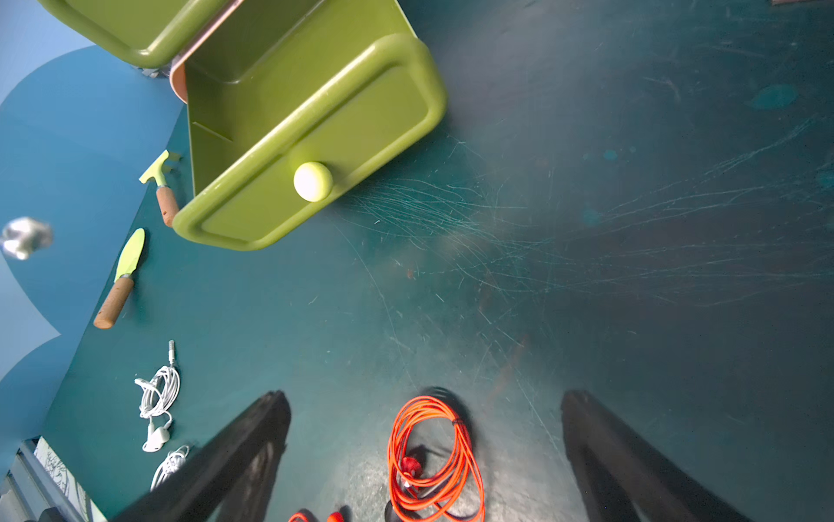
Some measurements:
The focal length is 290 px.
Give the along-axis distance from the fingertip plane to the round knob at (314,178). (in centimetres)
12.2 cm.

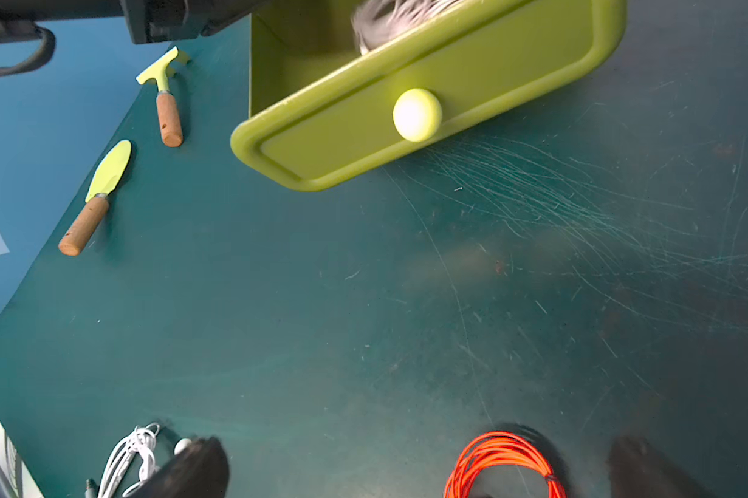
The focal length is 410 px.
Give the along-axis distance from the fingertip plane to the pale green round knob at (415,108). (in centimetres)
14.0 cm.

